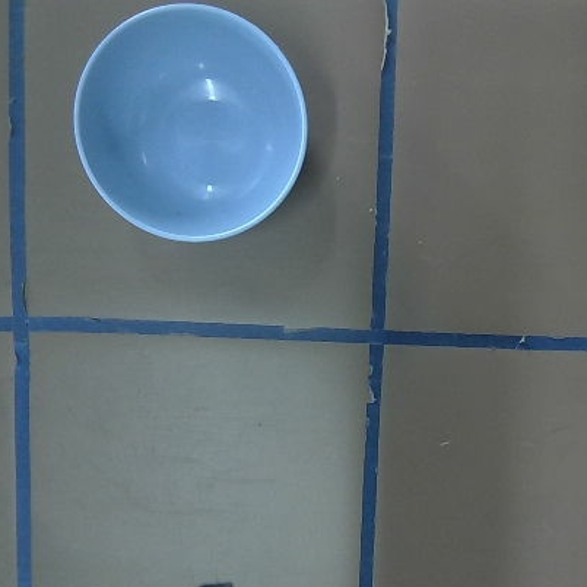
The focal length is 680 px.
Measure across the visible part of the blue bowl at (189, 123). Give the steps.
True size ≈ 13.5 cm
Opposite edges: (73, 122), (307, 122)
Size in pixels = 307 - 73 = 234 px
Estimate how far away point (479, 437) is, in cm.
48.1
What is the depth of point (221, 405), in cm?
47.1
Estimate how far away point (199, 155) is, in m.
0.44
